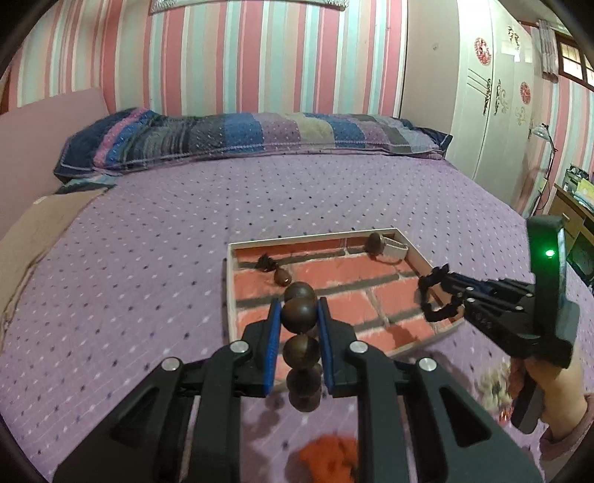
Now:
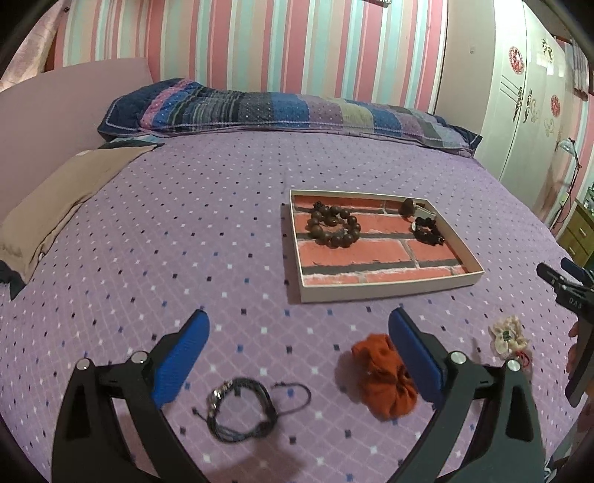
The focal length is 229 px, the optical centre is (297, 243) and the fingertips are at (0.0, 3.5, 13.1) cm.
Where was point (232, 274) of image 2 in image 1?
[169, 360]
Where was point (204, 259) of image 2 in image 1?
[141, 341]
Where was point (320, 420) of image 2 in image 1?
out of view
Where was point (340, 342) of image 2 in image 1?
[289, 437]
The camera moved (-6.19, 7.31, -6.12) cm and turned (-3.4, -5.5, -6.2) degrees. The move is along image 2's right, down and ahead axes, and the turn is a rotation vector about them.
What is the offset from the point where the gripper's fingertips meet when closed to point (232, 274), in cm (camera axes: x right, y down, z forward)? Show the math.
In image 1: (169, 360)
Lens distortion: too large to triangulate
Depth ≈ 31.2 cm
Right of the camera ≈ -9.0 cm
Down from the camera ≈ 4.3 cm
From the fingertips = (right, down, depth) - fingertips = (-9.0, 4.3, 31.2) - (0.0, 3.5, 13.1) = (-9.0, 0.8, 18.1) cm
Between the fingers? no
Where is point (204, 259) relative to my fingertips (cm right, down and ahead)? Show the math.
In image 1: (141, 341)
Lens distortion: too large to triangulate
Depth ≈ 32.7 cm
Right of the camera ≈ -14.1 cm
Down from the camera ≈ 2.4 cm
From the fingertips = (right, down, depth) - fingertips = (-14.1, 2.4, 32.7) - (0.0, 3.5, 13.1) = (-14.1, -1.1, 19.6) cm
Between the fingers? no
